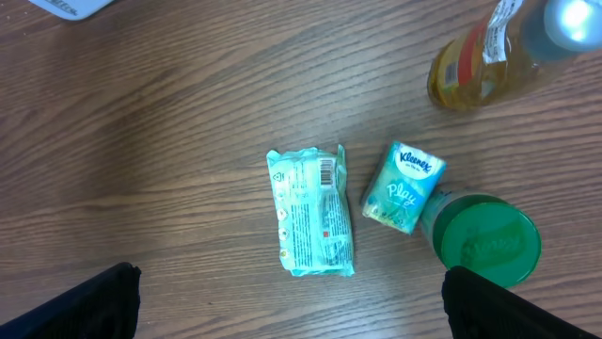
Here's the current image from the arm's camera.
Question: If the robot clears objects from left to right in the image, which does it pick first, the green-lidded jar or the teal packet at (308, 170)?
Answer: the teal packet

Question: To reach the teal packet at (308, 170) starting at the green-lidded jar, which would be the wrong way to move in the image, left or right?
Answer: right

